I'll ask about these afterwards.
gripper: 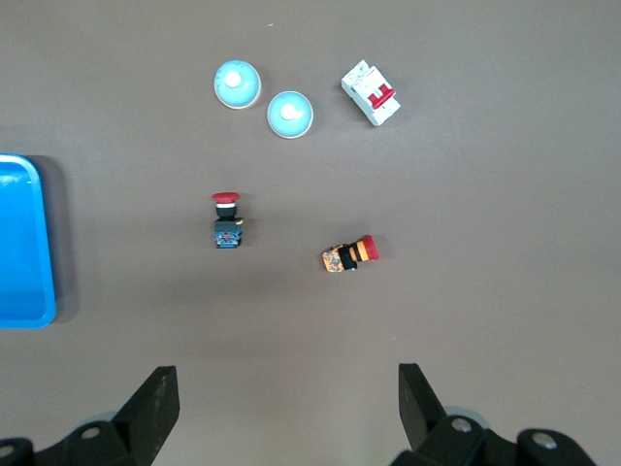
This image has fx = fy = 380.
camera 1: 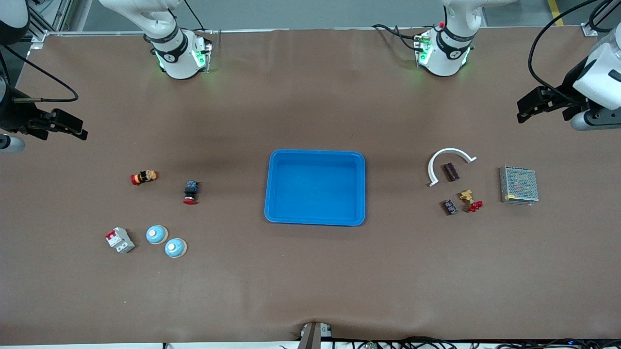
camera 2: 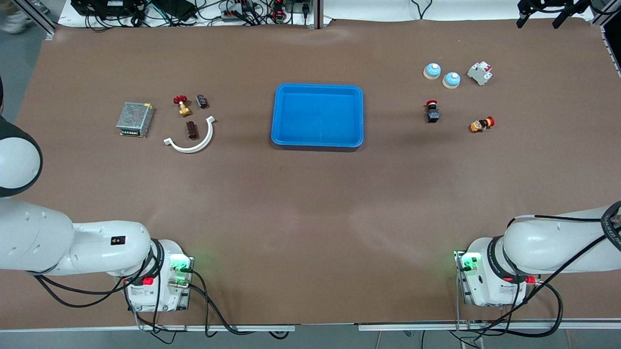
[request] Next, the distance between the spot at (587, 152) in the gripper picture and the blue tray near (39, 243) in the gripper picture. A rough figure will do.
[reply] ~80 cm
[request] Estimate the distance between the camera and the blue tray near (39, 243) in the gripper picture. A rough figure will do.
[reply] ~54 cm
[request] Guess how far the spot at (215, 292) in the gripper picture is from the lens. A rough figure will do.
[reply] ~58 cm
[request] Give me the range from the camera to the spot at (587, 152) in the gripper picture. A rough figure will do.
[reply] ~53 cm
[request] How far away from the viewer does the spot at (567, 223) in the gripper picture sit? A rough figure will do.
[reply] ~55 cm
